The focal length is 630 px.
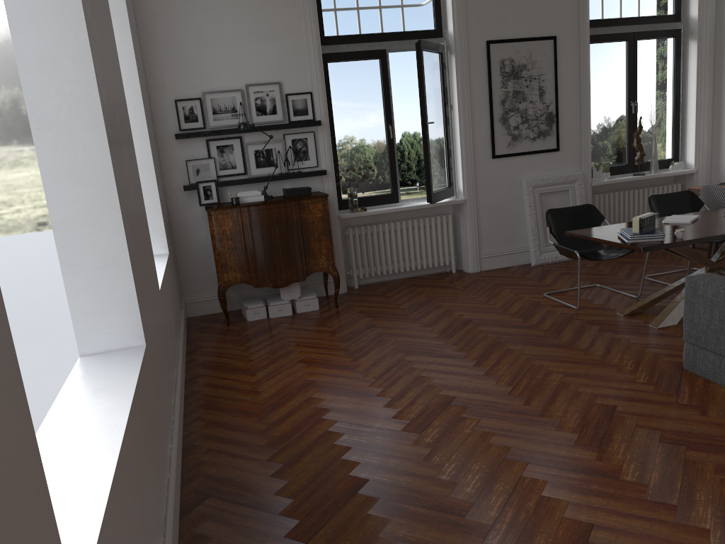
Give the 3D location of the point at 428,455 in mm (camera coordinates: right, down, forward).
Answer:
(365, 939, 3466)

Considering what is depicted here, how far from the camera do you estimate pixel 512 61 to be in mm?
7263

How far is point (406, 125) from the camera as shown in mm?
10522

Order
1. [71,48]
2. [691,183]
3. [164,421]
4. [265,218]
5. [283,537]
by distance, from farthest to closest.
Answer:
[691,183] > [265,218] > [164,421] > [283,537] > [71,48]

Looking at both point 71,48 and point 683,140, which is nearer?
point 71,48

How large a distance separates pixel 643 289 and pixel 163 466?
16.5ft

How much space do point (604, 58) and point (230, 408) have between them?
6.44 meters

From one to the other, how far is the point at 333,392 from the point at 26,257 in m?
14.3

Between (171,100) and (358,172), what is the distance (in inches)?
86.5

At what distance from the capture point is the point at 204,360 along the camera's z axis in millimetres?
5419

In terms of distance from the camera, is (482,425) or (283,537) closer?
(283,537)

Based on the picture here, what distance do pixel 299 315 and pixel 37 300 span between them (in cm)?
631

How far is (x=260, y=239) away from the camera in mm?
6250

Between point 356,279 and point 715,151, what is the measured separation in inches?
197

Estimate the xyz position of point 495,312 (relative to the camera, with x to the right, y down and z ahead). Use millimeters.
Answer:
(1266, 256, 5955)

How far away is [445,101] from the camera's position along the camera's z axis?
7362 millimetres

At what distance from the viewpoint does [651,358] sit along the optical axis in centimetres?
449

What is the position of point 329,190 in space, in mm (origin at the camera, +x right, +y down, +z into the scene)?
(-367, -1058, 7005)

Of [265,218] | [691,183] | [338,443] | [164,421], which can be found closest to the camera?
[164,421]

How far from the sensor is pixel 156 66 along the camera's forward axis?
20.8 ft

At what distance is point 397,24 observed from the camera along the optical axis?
714 cm

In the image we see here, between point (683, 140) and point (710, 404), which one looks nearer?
point (710, 404)

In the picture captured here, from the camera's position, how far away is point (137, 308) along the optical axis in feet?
9.67
